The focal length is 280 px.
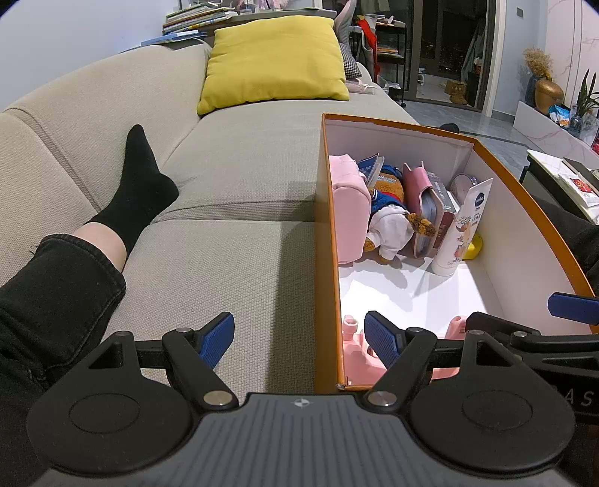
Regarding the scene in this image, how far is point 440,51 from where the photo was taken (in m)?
2.508

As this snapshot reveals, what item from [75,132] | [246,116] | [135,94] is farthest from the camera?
[246,116]

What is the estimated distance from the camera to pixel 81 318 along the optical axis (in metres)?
0.198

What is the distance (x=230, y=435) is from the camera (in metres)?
0.047

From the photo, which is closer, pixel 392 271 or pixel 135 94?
pixel 392 271

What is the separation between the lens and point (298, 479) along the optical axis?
0.120 feet

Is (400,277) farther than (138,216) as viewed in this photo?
No

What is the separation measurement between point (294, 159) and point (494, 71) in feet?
8.667

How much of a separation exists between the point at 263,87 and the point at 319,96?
0.159 m

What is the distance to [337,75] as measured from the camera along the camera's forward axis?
699mm

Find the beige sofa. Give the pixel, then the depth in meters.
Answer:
(224, 243), 0.326 meters

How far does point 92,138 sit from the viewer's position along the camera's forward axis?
34.6 centimetres

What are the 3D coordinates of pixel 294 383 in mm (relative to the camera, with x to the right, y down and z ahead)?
(-7, 107, 206)

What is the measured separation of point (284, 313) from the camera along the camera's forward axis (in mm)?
254

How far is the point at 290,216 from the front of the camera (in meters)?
0.372

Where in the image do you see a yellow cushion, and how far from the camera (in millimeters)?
(273, 63), 696 millimeters

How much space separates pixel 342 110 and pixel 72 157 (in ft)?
1.989

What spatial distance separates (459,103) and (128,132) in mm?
2981

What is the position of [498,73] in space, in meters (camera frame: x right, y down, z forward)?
(1.806, -1.625, 1.699)
